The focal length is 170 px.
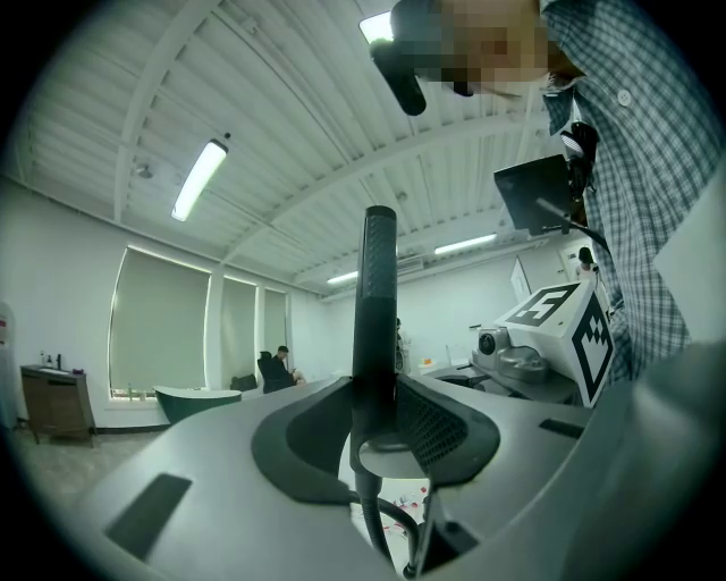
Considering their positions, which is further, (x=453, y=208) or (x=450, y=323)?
(x=450, y=323)

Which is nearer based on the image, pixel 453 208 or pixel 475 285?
pixel 453 208

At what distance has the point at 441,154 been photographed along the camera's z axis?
156.5cm

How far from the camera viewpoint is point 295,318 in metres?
4.147

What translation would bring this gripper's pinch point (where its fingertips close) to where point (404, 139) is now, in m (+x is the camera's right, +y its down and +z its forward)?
(0.355, -1.555, 1.263)

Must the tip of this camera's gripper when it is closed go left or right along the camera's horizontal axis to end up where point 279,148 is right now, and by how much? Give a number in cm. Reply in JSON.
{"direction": "left", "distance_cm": 87.6}

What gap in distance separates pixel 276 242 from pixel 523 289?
3.792 metres

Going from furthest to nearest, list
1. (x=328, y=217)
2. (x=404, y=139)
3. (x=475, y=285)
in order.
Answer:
(x=475, y=285) > (x=328, y=217) > (x=404, y=139)

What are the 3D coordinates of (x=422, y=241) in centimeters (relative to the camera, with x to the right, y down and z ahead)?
(99.3, -86.4, 298.5)

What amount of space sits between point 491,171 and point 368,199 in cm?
175.7

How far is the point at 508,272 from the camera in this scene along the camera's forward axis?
3.497m

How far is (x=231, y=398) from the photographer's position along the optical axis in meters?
1.799

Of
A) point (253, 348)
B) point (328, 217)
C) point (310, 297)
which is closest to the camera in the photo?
point (328, 217)

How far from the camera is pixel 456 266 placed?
12.548 ft

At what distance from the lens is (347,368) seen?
15.173 ft

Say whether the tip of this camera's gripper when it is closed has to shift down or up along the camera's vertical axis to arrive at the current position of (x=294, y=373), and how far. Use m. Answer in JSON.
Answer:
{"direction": "down", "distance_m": 1.575}

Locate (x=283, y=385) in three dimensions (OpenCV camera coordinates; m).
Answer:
(-1.543, 1.761, 2.664)

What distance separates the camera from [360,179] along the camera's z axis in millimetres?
1848

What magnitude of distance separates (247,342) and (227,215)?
2.419 m

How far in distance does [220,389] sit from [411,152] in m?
4.387

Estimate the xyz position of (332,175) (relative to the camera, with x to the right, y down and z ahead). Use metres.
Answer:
(-0.394, -1.264, 1.685)

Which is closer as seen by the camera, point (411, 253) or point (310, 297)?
point (411, 253)

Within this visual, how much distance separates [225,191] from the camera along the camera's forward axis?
1.546m

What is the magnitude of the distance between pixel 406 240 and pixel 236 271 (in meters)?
3.511

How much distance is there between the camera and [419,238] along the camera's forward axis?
9.696ft

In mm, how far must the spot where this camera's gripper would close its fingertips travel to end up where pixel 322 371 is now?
4983

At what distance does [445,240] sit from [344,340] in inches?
147.85
